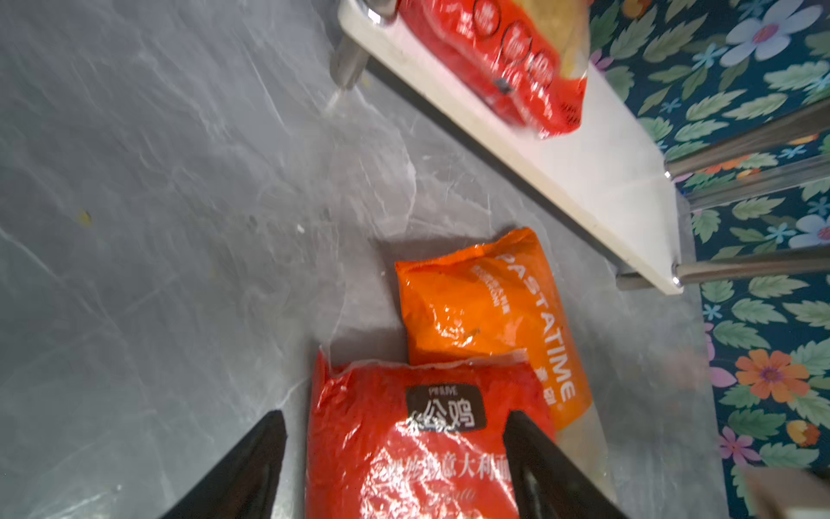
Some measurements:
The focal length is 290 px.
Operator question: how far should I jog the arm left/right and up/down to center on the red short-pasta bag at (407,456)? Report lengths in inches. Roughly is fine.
0 inches right, 3 inches down.
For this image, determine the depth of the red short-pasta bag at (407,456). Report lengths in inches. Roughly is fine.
6 inches.
